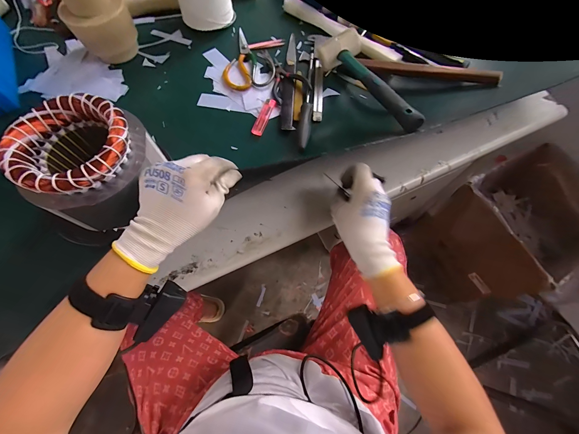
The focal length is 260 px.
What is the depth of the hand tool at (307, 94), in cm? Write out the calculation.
Opposite edges: (313, 50), (301, 150)
True size parallel to the image plane ≈ 18.8 cm
Apparent size = √((313 - 301)² + (150 - 50)²) = 101 px
Depth = focal length · true size / apparent size = 260 · 18.8 / 101 = 48.4 cm
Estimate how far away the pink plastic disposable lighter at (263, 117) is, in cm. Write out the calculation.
Opposite edges: (272, 98), (254, 135)
True size parallel to the image plane ≈ 7.6 cm
Apparent size = √((272 - 254)² + (135 - 98)²) = 41 px
Depth = focal length · true size / apparent size = 260 · 7.6 / 41 = 48.2 cm
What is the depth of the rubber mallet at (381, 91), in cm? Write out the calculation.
Opposite edges: (332, 36), (408, 133)
True size parallel to the image plane ≈ 19.9 cm
Apparent size = √((408 - 332)² + (133 - 36)²) = 123 px
Depth = focal length · true size / apparent size = 260 · 19.9 / 123 = 42.1 cm
